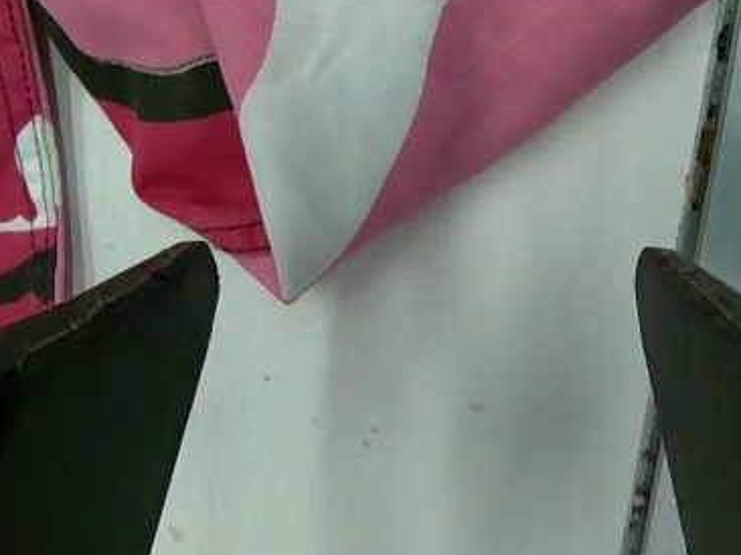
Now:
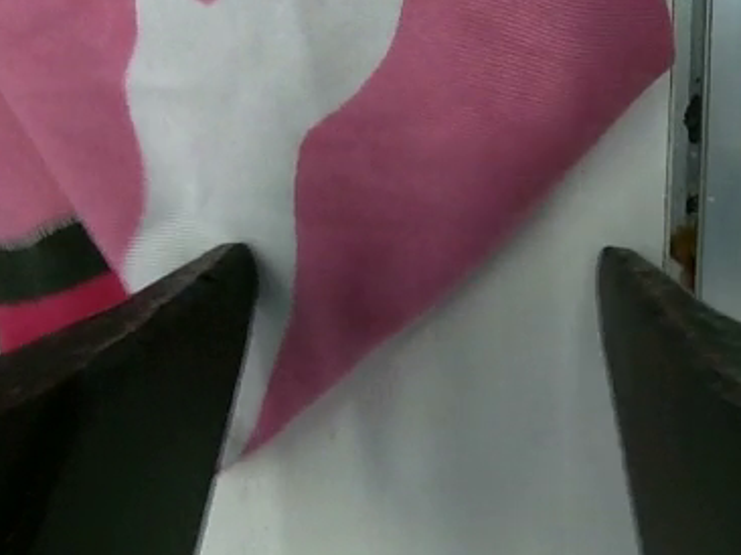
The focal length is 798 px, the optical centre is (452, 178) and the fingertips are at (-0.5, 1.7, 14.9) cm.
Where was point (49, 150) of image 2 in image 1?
out of view
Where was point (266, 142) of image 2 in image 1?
[418, 1]
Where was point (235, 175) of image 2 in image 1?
[385, 27]
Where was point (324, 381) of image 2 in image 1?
[407, 212]
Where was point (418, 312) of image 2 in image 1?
[494, 163]
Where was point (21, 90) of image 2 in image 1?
out of view
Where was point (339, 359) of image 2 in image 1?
[422, 194]
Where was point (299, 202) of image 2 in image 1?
[432, 55]
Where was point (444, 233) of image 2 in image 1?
[534, 95]
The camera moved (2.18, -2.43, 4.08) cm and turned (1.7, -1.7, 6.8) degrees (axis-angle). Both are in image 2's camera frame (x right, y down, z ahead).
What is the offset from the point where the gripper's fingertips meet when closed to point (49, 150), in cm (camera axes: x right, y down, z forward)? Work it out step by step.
In image 1: out of view, so can't triangulate
Depth by eye ≈ 15.4 cm
Right of the camera = (x - centre x) · depth / focal length = (49 - 452) · 15.4 / 798 = -7.8 cm
Down from the camera = (y - centre y) · depth / focal length = (150 - 178) · 15.4 / 798 = -0.5 cm
From the fingertips = (right, down, depth) - fingertips = (-7.8, -0.5, 15.4) - (-0.5, 1.7, 14.9) = (-7.3, -2.2, 0.5) cm
Is that point where the fingertips would close? no
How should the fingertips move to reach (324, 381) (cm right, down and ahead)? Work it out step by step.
In image 1: (407, 212)
Lens distortion: small
Corrected for the turn = (407, 212) rotated by (-1.7, 1.7, -6.8) degrees = (436, 239)
Parallax in y = 239 - 381 = -142 px
Pixels from centre = 239 - 178 = 61 px
Depth = (focal length · move down - pixels from centre · move ahead) / parallax = (798 · (-2.43) - 61 · 4.08) / (-142) = (-1939.14 - 248.88) / (-142) = -2188.02 / (-142) = 15.4 cm
Right of the camera = (x - centre x) · depth / focal length = (324 - 452) · 15.4 / 798 = -2.5 cm
Down from the camera = (y - centre y) · depth / focal length = (381 - 178) · 15.4 / 798 = 3.9 cm
From the fingertips = (right, down, depth) - fingertips = (-2.5, 3.9, 15.4) - (-0.5, 1.7, 14.9) = (-2.0, 2.2, 0.5) cm
Is that point where the fingertips would close? maybe
